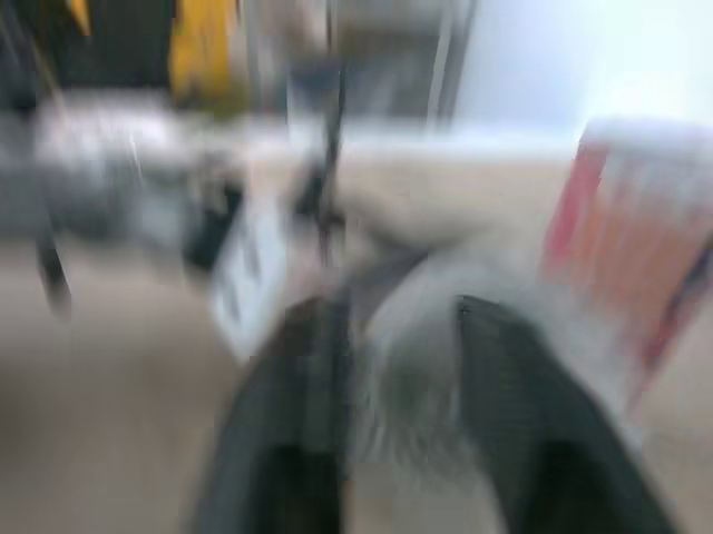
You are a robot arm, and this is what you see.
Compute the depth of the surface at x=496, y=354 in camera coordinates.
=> approximately 7 centimeters
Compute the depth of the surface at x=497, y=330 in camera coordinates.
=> approximately 8 centimeters
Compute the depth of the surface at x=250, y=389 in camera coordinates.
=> approximately 7 centimeters
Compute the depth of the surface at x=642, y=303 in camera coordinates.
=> approximately 17 centimeters
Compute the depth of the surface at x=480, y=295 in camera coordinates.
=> approximately 10 centimeters
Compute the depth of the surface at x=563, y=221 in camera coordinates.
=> approximately 19 centimeters
